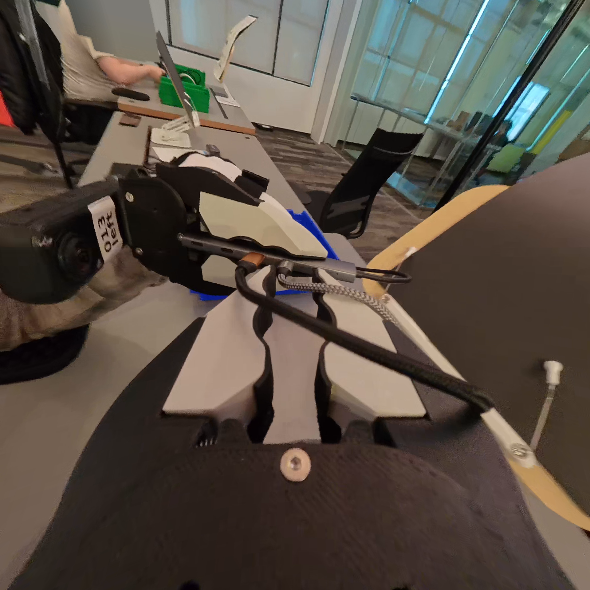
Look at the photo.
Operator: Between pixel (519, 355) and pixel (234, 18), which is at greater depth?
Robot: pixel (234, 18)
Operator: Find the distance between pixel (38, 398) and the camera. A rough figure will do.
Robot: 31 centimetres
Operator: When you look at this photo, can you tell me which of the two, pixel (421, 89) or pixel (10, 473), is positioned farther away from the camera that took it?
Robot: pixel (421, 89)
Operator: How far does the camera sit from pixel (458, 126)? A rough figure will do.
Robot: 423 centimetres
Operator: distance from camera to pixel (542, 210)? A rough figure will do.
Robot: 31 centimetres
